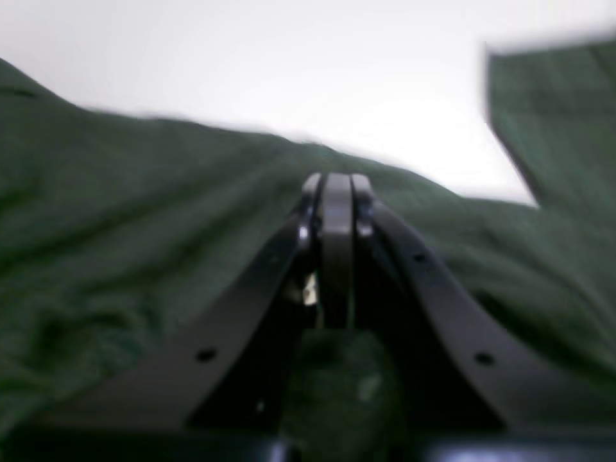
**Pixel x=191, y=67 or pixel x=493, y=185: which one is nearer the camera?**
That would be pixel x=493, y=185.

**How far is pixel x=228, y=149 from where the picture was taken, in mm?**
Pixel x=228, y=149 sits about 188 mm away.

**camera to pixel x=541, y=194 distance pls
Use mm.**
Around 147 mm.

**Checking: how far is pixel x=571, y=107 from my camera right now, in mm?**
Around 145 mm.

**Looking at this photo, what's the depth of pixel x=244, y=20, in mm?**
That's 193 mm.

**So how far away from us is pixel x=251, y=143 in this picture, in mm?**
That's 184 mm.

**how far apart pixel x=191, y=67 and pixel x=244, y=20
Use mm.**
roughly 39 mm

